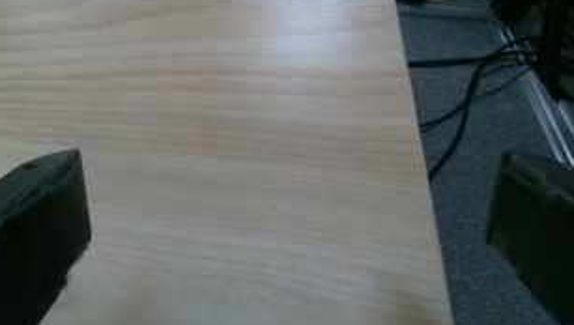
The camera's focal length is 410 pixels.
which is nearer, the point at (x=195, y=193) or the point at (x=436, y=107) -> The point at (x=195, y=193).
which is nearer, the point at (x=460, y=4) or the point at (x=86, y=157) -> The point at (x=86, y=157).
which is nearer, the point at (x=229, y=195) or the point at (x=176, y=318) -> The point at (x=176, y=318).
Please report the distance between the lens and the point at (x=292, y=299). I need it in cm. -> About 11.4 centimetres.
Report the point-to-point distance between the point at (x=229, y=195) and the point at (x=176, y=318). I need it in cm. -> About 3.9 centimetres.
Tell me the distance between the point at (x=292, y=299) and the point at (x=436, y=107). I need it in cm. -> About 104.5 centimetres.
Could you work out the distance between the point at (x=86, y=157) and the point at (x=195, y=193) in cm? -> About 3.9 centimetres.
